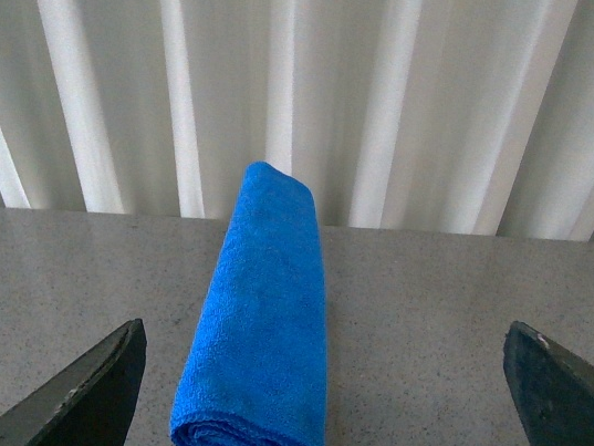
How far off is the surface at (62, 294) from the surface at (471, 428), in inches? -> 19.0 inches
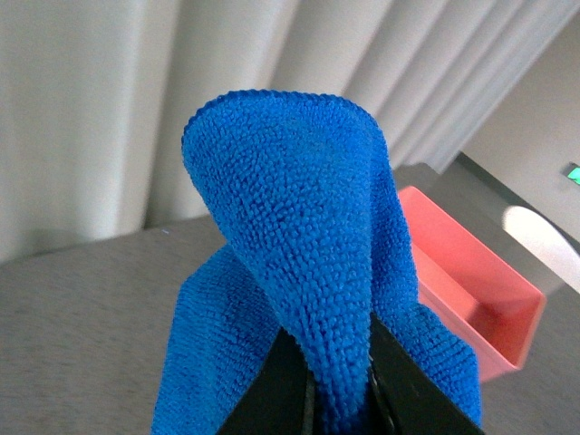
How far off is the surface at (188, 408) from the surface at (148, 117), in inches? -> 14.0 inches
